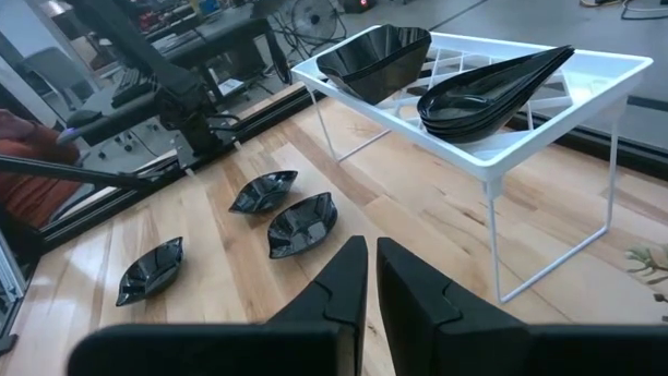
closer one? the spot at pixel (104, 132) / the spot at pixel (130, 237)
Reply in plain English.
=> The spot at pixel (130, 237) is in front.
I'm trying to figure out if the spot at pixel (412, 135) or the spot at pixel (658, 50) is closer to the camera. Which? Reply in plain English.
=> It's the spot at pixel (412, 135).
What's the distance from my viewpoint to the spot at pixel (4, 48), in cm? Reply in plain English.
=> 307.0 centimetres.
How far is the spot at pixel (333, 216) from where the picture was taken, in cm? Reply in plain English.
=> The spot at pixel (333, 216) sits about 41.9 centimetres away.
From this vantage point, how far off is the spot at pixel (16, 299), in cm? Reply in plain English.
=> Somewhere near 55.5 centimetres.
